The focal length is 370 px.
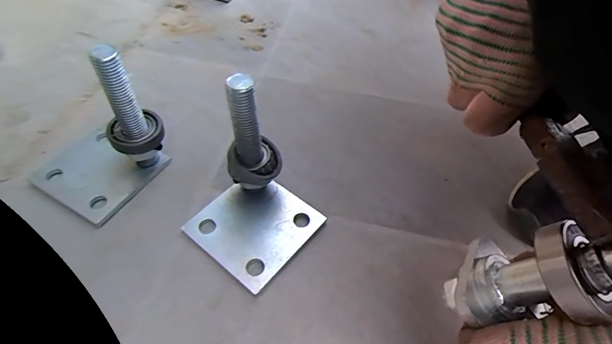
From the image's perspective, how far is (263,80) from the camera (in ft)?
1.617

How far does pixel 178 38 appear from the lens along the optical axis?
0.538 metres

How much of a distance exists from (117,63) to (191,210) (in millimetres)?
146

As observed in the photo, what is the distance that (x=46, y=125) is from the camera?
0.417 metres

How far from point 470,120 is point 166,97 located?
0.370 m

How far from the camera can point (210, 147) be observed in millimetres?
419

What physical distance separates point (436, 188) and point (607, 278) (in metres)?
0.224

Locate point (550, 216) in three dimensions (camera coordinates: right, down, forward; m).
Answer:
(0.225, 0.041, 0.343)

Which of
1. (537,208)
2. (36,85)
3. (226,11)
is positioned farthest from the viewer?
(226,11)

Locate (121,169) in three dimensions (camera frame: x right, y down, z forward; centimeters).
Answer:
(-19.2, -0.2, 38.8)

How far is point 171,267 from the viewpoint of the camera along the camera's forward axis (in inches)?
13.21

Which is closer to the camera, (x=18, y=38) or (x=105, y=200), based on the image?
(x=105, y=200)

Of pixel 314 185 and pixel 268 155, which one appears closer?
pixel 268 155

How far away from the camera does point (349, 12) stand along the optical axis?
611 mm

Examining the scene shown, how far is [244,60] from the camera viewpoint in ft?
1.681

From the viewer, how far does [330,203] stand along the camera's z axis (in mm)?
379

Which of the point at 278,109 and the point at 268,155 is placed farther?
the point at 278,109

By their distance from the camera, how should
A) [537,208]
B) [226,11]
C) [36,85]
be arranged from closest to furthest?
[537,208]
[36,85]
[226,11]

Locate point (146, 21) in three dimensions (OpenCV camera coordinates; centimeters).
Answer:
(-23.6, -22.3, 55.3)

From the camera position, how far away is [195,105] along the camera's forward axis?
1.496ft

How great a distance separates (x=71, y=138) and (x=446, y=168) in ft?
1.377

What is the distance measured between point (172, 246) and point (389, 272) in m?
0.200

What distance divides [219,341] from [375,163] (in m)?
0.238
